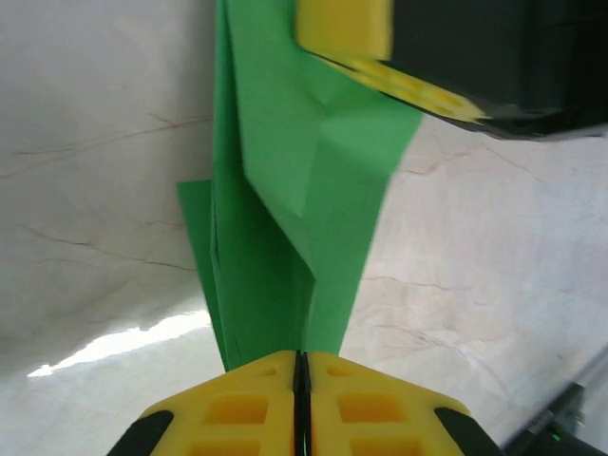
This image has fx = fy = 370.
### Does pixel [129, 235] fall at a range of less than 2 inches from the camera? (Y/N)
N

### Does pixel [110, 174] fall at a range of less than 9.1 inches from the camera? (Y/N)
Y

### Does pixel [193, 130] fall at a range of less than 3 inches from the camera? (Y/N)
N

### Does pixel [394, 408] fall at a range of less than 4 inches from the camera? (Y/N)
Y

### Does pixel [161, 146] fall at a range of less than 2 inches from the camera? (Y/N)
N

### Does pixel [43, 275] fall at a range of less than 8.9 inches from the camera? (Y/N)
Y

